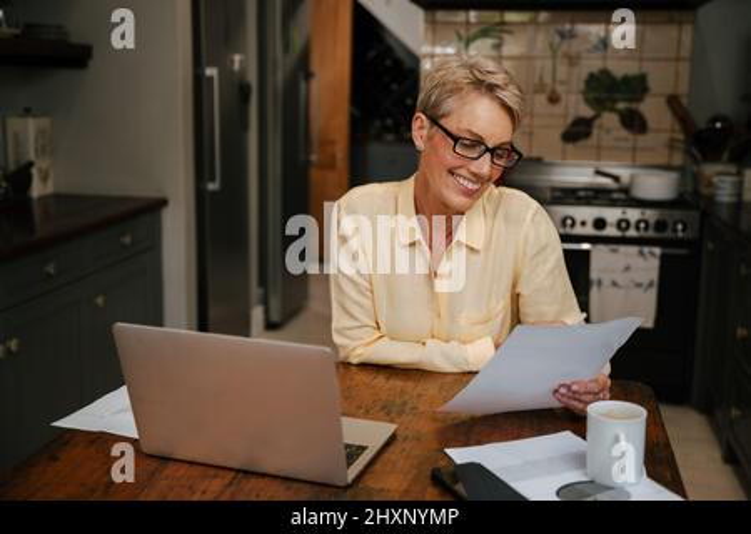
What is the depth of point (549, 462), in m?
1.304
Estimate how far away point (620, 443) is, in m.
1.229
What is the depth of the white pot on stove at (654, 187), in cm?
402.0
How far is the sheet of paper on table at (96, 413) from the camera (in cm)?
148.7
